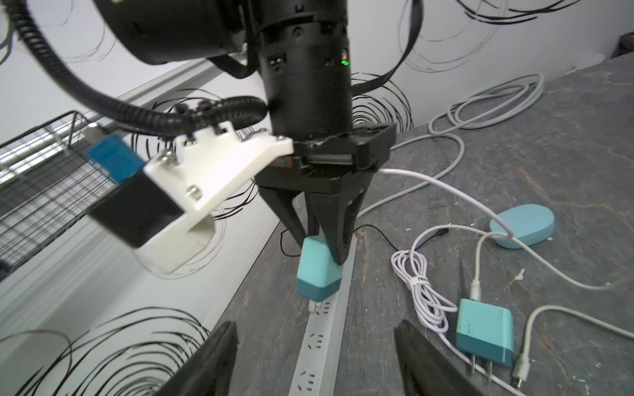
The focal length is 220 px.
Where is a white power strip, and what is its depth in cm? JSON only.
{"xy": [318, 360], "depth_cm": 27.1}
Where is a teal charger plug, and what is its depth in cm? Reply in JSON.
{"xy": [485, 322], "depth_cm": 20.6}
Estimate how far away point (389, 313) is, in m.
0.296
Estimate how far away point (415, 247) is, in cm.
34.3
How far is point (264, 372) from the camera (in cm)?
34.0
